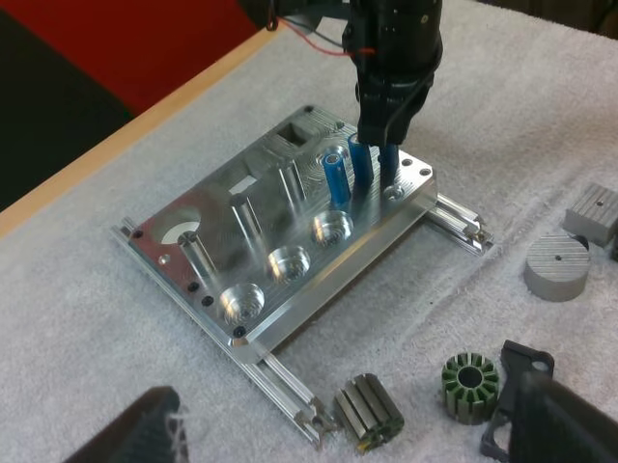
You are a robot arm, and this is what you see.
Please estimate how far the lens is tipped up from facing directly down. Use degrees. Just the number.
42
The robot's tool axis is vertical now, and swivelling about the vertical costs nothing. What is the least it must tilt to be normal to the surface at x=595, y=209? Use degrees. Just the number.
1
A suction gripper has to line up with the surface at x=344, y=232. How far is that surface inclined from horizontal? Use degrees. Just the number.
6
